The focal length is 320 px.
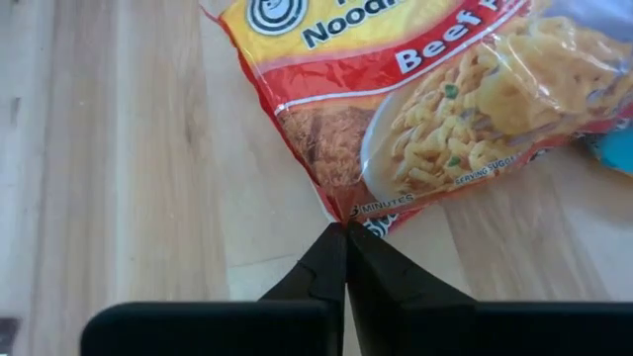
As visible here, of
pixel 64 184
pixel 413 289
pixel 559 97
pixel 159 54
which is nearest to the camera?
pixel 413 289

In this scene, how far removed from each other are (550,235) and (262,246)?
4.38 inches

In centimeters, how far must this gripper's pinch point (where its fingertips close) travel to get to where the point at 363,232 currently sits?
1.5

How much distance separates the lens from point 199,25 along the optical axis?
0.543 ft

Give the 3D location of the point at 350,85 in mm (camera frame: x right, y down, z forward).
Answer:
(10, -31, 102)

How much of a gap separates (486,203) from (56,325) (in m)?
0.172

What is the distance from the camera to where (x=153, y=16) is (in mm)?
169

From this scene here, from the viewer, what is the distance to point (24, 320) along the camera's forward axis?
0.398 feet

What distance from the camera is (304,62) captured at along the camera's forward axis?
4.28 inches

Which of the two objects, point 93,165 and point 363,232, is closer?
point 363,232

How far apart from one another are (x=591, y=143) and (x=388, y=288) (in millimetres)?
114

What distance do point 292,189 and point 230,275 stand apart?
0.135ft

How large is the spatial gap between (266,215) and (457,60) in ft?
0.286

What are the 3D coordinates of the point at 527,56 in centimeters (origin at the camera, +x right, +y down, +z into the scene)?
(5.9, -3.5, 9.0)

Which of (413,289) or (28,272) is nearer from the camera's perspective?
(413,289)

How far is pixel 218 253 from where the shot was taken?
126 mm

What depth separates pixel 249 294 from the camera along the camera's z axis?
0.120m

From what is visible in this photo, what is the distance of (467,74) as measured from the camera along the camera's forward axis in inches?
3.66

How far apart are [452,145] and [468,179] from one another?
0.47 inches

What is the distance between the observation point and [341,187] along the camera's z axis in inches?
3.88

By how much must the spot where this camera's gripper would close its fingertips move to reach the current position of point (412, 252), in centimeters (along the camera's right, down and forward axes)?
(2.6, 0.8, 1.3)

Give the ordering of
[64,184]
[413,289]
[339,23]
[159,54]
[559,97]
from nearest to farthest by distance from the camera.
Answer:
[413,289], [559,97], [339,23], [64,184], [159,54]

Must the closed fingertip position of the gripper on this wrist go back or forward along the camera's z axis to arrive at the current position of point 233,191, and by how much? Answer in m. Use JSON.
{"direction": "forward", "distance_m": 0.025}

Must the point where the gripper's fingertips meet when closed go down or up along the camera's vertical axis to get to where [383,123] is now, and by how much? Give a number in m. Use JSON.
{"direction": "up", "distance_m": 0.037}

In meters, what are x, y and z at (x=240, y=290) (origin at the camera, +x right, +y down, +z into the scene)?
(-0.029, 0.041, 0.121)

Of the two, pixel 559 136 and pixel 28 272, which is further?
pixel 28 272

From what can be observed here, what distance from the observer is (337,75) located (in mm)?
104
